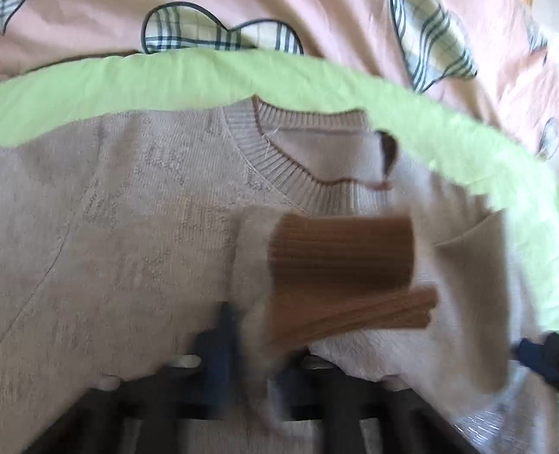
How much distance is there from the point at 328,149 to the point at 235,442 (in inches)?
7.99

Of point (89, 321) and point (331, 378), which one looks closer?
point (331, 378)

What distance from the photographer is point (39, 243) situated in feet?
0.35

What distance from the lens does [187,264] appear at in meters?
0.13

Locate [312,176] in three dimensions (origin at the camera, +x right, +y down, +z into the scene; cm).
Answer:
(2.4, -3.6, 18.9)

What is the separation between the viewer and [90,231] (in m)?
0.12

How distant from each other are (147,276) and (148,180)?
0.200 feet

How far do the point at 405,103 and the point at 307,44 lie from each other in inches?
6.00

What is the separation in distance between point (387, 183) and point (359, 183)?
36 millimetres

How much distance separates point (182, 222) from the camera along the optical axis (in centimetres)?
14.5

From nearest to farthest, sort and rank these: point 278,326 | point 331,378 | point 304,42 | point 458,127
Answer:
1. point 331,378
2. point 278,326
3. point 304,42
4. point 458,127

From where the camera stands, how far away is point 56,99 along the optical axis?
0.17 meters

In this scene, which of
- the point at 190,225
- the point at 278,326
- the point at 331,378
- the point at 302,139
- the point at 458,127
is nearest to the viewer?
the point at 331,378

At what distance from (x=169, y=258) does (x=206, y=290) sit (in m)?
0.03

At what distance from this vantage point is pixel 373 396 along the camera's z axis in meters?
0.06

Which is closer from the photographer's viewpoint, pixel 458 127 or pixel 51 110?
pixel 51 110

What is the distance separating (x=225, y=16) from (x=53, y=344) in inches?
13.32

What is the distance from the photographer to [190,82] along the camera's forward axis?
227mm

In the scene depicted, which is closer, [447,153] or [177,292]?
[177,292]

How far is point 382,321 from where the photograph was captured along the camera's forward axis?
0.09 meters

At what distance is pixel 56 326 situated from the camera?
0.09m

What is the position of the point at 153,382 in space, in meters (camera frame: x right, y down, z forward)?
(-0.036, 0.046, 0.063)

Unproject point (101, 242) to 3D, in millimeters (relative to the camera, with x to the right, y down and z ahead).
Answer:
(-98, 7, 124)
